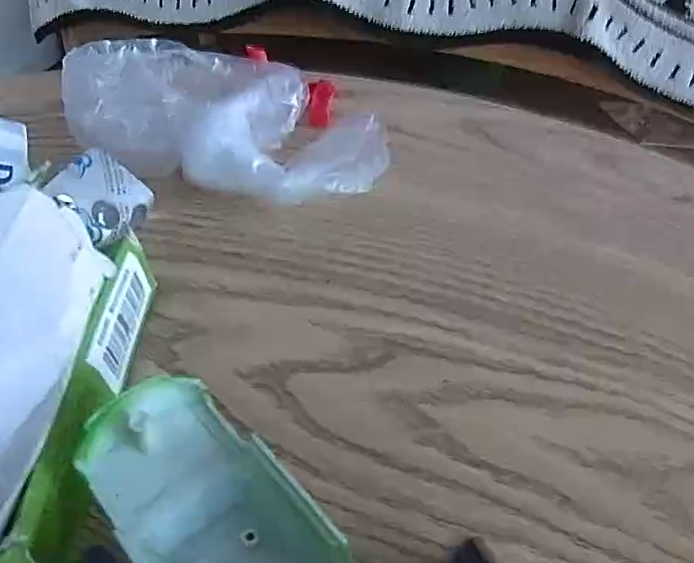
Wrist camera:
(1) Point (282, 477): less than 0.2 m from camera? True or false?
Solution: True
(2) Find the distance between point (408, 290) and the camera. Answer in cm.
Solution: 18.2 cm
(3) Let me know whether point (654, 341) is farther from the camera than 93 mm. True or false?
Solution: True
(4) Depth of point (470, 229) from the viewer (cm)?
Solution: 20.7 cm
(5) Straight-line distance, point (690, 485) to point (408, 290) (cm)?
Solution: 10.5 cm
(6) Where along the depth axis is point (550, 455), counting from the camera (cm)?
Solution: 13.9 cm
